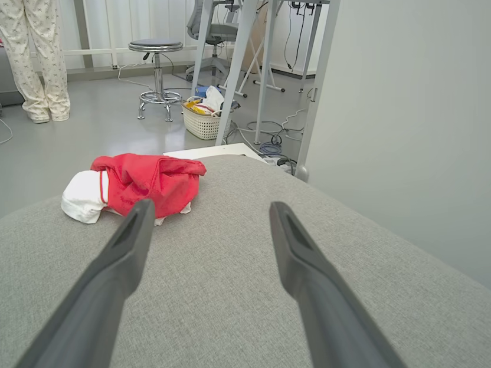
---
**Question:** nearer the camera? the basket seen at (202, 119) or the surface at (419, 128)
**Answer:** the surface at (419, 128)

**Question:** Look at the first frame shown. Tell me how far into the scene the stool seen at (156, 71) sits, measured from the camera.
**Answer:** about 174.4 cm

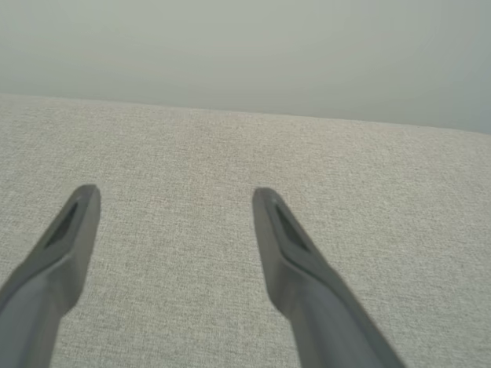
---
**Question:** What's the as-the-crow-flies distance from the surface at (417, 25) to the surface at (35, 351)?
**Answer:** about 65.8 cm

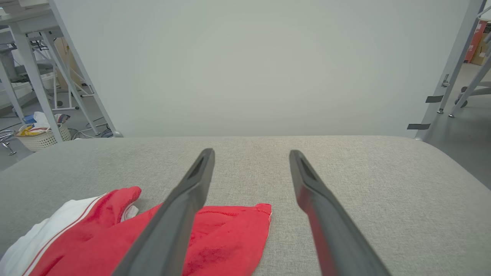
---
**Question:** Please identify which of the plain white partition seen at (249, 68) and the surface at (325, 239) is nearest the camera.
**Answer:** the surface at (325, 239)

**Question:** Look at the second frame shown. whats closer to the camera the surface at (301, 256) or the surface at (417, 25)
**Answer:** the surface at (301, 256)

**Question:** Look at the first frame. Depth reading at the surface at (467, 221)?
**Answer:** about 55.2 cm

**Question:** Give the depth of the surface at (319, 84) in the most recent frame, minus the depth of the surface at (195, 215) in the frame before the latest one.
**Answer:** 28.0 cm

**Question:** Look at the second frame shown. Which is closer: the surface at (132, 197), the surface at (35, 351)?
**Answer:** the surface at (35, 351)

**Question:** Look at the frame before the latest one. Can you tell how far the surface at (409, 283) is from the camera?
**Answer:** about 28.6 cm

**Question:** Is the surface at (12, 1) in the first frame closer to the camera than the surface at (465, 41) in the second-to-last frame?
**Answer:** no

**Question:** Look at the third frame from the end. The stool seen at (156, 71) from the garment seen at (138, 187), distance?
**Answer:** about 162.9 cm

